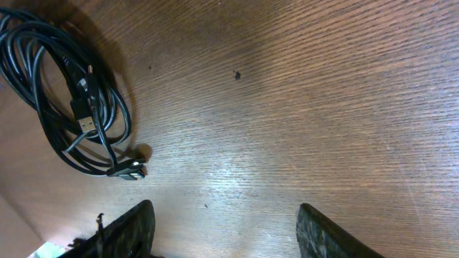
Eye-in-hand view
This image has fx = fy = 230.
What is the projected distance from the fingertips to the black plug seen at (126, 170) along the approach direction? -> 0.149 m
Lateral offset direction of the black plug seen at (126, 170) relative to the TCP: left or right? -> Left
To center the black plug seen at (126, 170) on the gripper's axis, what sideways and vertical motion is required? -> Left 0.116 m, then down 0.084 m
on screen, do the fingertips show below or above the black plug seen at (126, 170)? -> Below
